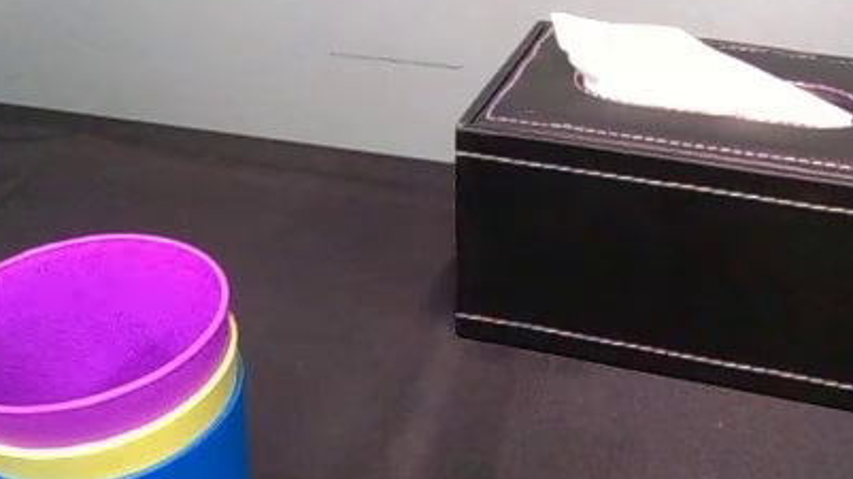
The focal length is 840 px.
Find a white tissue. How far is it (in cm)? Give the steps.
Pixel: (688, 69)
Edges: (697, 112), (706, 44)
Size in pixels = √((706 - 697)² + (112 - 44)²) = 69 px
Physical size ≈ 2.7 cm
Distance from the camera = focal length · physical size / size in pixels = 840 · 2.7 / 69 = 32.9 cm
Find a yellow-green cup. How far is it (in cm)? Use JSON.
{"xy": [103, 448], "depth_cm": 17.1}
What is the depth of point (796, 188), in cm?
27.4
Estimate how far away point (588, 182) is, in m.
0.293
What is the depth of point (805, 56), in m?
0.368
